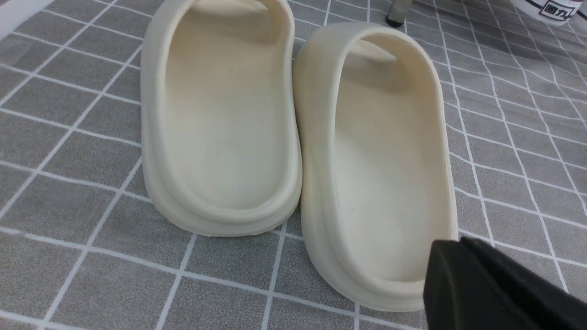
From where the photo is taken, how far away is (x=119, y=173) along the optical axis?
0.24m

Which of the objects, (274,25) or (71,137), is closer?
(71,137)

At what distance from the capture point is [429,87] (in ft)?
0.93

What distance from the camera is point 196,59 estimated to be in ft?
0.96

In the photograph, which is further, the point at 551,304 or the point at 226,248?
the point at 226,248

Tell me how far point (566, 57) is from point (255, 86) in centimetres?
50.5

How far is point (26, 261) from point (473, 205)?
0.919 ft

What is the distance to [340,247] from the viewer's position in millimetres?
211

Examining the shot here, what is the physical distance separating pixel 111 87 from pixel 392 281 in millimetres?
228

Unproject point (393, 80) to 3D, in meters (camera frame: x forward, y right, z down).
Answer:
(0.308, 0.072, -0.066)

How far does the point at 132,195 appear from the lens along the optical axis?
0.770 ft

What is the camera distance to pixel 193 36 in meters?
0.29

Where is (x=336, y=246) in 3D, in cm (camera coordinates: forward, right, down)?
(21.3, 2.1, 3.9)

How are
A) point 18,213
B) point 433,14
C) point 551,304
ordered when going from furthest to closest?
point 433,14, point 18,213, point 551,304

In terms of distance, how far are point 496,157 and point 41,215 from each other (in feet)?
1.11

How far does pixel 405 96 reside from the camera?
0.30 m

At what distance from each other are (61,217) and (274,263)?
0.11 m

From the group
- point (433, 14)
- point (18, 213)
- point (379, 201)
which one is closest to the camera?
point (18, 213)

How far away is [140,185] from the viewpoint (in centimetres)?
24.1

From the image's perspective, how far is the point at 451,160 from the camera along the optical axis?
1.108 ft

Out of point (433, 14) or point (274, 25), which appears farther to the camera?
point (433, 14)

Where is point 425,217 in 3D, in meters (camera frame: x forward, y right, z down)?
(0.255, 0.079, 0.029)

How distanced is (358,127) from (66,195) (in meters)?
0.19
